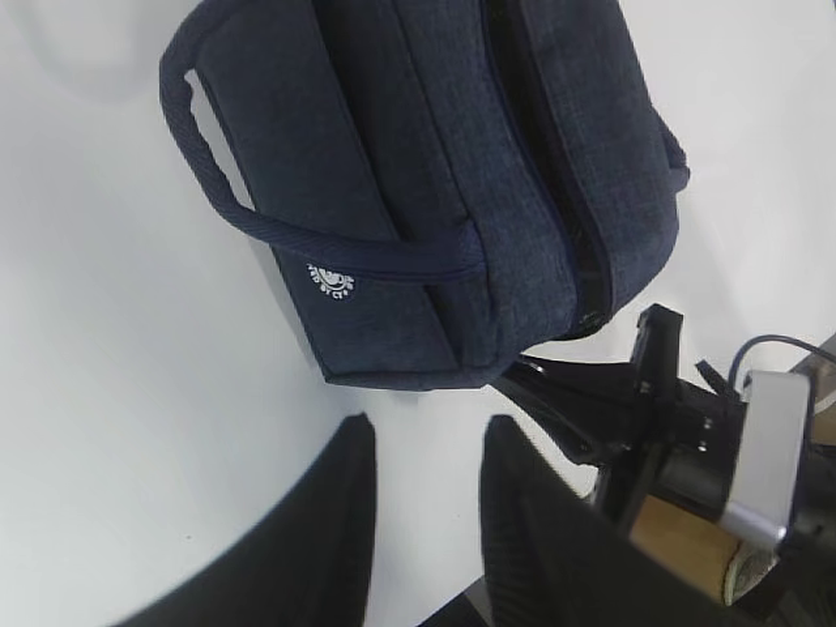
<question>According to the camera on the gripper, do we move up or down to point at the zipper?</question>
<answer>up</answer>
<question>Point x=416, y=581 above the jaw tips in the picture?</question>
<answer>no</answer>
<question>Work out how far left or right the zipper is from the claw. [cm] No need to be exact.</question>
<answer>3 right</answer>
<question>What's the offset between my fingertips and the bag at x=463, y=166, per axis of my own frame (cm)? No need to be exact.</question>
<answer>1 right, 4 up, 13 forward</answer>
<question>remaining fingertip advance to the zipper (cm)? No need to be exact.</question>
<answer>17</answer>
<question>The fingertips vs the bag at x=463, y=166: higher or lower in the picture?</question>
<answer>lower</answer>
